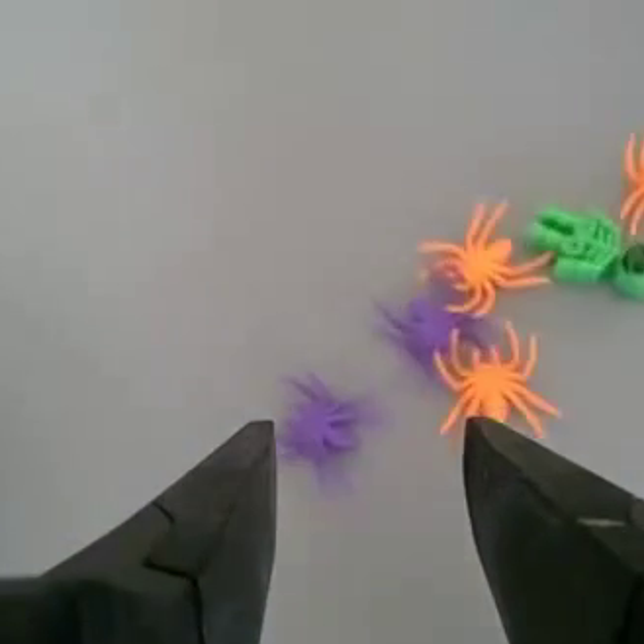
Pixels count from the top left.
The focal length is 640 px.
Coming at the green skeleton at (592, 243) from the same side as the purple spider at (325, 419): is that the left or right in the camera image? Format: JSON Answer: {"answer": "left"}
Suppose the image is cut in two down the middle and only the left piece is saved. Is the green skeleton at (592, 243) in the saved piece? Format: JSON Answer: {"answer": "no"}
